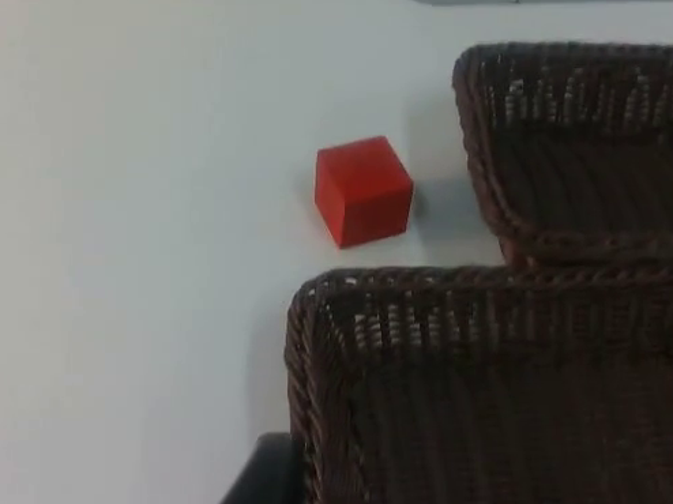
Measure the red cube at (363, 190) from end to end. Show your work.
Physical size ≈ 6.5 cm
Opposite edges: (351, 143), (375, 238)
Size in the image = √((375 - 351)² + (238 - 143)²) = 98 px
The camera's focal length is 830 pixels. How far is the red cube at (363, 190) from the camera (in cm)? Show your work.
Distance from the camera = focal length × physical size / size in the image = 830 × 6.5 / 98 = 55.1 cm
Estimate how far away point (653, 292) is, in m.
0.48
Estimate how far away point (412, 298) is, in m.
0.47
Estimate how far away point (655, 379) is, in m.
0.50
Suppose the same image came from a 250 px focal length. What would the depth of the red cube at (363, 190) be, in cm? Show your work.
Distance from the camera = focal length × physical size / size in the image = 250 × 6.5 / 98 = 16.6 cm
